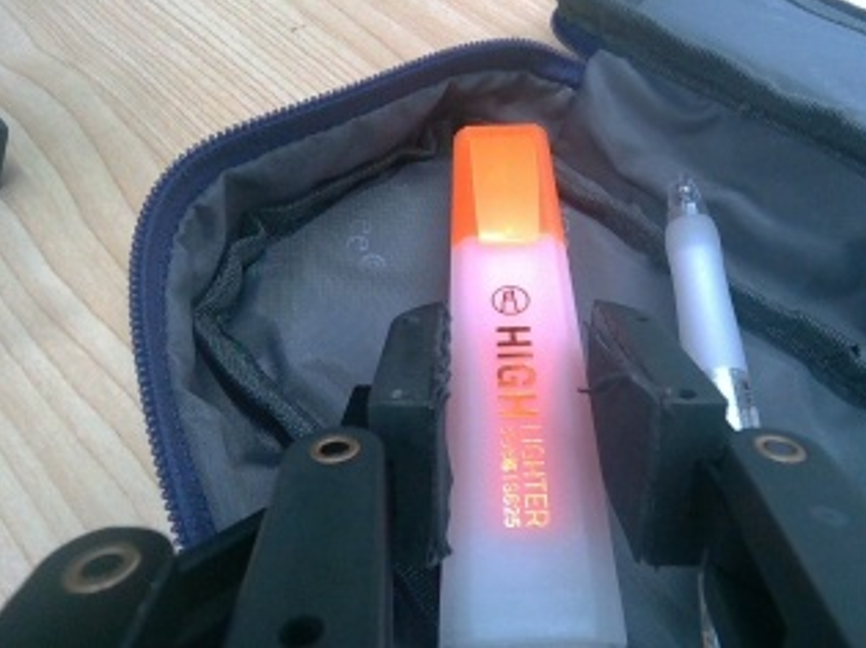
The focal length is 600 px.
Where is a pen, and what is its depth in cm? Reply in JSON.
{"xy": [705, 297], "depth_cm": 12.2}
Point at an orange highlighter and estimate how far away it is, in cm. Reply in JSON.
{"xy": [507, 388], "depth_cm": 9.2}
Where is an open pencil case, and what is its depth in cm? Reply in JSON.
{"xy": [301, 264], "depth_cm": 14.2}
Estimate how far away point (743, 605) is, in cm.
6.5
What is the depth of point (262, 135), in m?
0.122
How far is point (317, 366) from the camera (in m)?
0.127
